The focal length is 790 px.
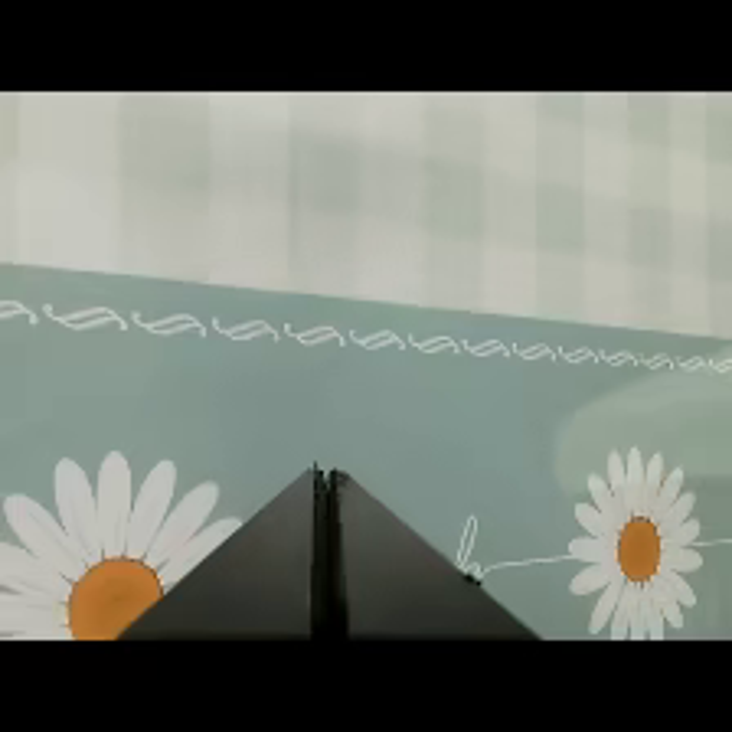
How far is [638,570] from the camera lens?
1.547 ft

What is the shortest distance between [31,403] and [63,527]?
0.049 meters

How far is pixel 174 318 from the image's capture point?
1.091ft

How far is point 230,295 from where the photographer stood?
0.346 m

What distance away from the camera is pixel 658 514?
1.589 feet

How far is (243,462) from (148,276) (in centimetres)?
8.9

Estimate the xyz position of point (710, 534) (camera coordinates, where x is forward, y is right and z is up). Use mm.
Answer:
(508, 239, -101)

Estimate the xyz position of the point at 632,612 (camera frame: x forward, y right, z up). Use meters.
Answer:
(0.465, 0.173, -0.139)

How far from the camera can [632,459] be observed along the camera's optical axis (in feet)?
1.558

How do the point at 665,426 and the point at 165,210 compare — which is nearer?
the point at 165,210

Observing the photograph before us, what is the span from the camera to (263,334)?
0.353 metres

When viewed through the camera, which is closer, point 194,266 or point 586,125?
point 194,266

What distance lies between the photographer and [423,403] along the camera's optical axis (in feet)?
1.302

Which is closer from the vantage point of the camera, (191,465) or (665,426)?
(191,465)

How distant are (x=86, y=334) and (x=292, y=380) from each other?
0.094 m

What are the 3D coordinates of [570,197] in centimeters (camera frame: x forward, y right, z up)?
(45.7, 13.4, 10.6)

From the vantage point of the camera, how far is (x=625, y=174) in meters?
0.483

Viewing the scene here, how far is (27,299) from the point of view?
0.302 meters

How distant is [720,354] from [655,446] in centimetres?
9.0

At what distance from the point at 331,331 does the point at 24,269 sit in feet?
0.452

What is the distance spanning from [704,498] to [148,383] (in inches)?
14.63
